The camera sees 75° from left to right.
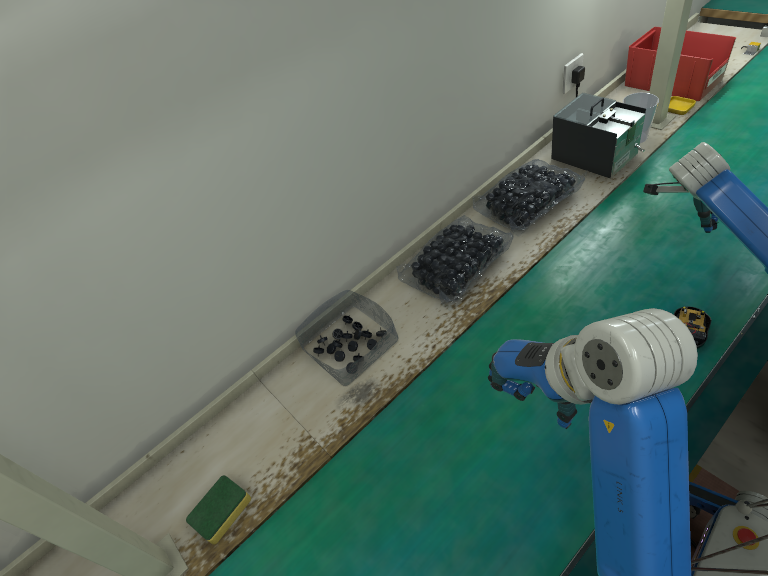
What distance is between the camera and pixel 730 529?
1.078 meters

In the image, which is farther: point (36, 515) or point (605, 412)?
point (36, 515)

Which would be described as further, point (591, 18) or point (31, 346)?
point (591, 18)

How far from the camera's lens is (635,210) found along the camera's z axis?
1.210m

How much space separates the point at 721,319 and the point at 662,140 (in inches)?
24.34

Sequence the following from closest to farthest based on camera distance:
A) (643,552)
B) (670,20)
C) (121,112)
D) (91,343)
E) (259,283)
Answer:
(643,552), (121,112), (91,343), (259,283), (670,20)

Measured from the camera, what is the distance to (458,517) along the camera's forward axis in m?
0.816

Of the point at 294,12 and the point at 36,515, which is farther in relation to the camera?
the point at 294,12

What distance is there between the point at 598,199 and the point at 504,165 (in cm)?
29.0

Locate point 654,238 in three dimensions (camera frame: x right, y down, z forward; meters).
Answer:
(0.615, -0.113, 1.137)

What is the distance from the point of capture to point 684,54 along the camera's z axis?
1.531 meters

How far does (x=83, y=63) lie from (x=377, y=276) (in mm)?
712

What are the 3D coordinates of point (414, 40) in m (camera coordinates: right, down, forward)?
(0.061, -0.497, 1.005)

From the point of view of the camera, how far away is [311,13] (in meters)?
0.833

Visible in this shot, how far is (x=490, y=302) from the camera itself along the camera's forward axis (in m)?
1.099

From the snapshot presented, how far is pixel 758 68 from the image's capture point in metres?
1.513

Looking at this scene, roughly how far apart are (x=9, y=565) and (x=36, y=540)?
0.058m

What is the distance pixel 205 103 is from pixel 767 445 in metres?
1.763

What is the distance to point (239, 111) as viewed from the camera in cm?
82.4

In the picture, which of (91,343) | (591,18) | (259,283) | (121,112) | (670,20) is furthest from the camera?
(591,18)

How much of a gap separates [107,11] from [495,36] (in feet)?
2.737

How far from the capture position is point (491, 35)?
1.150m

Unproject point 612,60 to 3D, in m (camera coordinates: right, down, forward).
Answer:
(0.719, -0.716, 1.575)
